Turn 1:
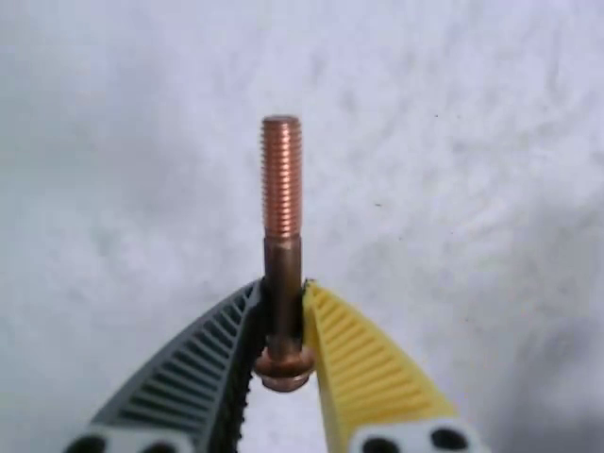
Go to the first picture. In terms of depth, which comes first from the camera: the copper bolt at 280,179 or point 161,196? The copper bolt at 280,179
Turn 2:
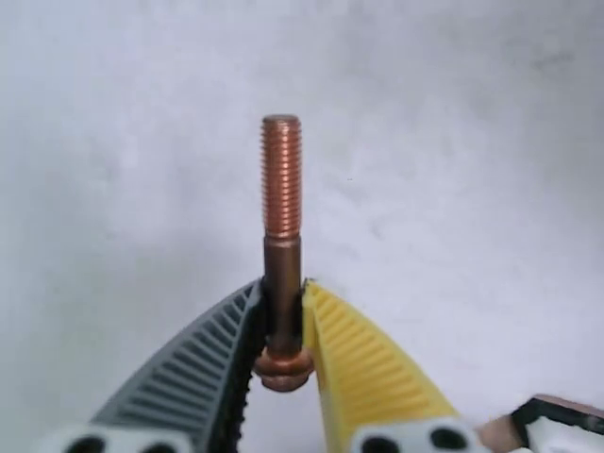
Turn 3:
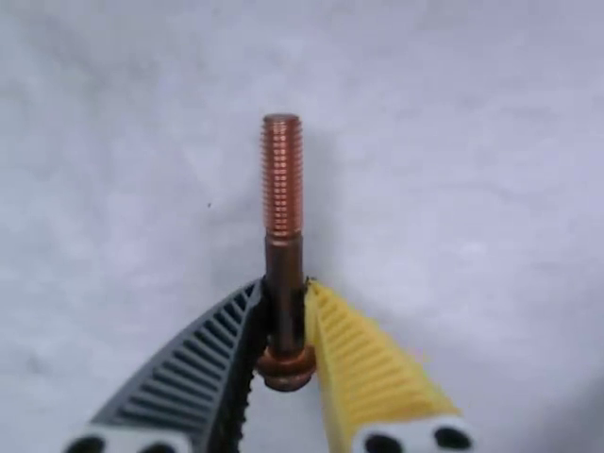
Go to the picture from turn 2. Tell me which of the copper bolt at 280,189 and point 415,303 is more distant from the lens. Point 415,303
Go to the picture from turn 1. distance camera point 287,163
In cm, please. 10.4 centimeters
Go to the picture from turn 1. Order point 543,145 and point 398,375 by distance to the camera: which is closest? Point 398,375
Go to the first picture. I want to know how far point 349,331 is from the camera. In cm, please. 10.6 centimeters
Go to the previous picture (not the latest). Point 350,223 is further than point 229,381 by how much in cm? 9.7 centimeters
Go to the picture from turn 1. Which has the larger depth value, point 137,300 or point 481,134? Point 137,300
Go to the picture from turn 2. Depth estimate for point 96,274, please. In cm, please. 20.8 centimeters
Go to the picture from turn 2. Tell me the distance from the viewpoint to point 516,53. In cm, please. 16.1 centimeters
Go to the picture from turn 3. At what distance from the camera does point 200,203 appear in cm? 12.7 centimeters
